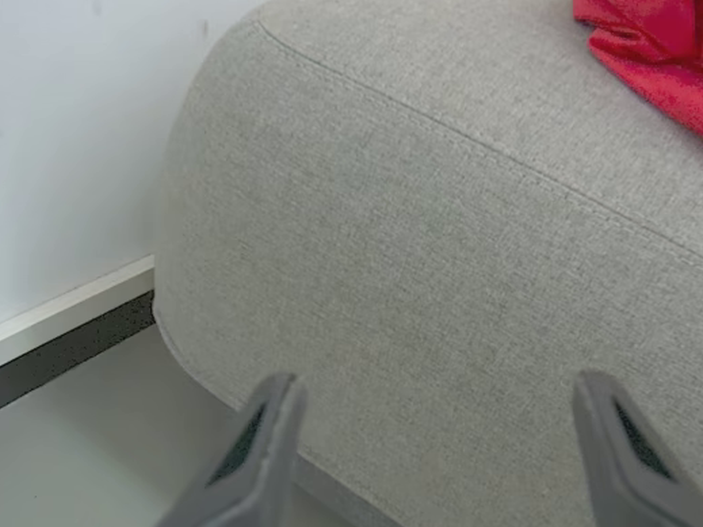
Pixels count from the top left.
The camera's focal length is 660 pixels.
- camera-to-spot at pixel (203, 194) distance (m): 0.377
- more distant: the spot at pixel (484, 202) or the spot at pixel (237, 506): spot at pixel (484, 202)
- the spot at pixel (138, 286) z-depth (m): 0.591
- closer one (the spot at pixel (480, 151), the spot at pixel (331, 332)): spot at pixel (480, 151)
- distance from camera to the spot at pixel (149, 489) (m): 0.490
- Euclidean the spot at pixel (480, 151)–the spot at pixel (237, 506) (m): 0.248
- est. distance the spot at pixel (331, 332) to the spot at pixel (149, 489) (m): 0.238
